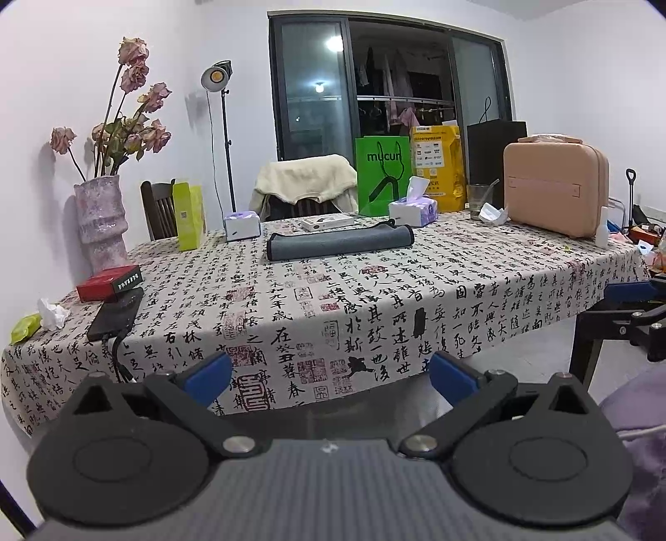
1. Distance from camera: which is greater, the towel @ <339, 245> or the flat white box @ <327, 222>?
the flat white box
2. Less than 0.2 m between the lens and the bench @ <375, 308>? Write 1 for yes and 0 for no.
0
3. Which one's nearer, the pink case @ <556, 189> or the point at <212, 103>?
the pink case @ <556, 189>
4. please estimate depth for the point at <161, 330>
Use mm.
356 mm
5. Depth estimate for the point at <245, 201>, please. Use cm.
216.2 cm
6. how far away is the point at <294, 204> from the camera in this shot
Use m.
1.790 m
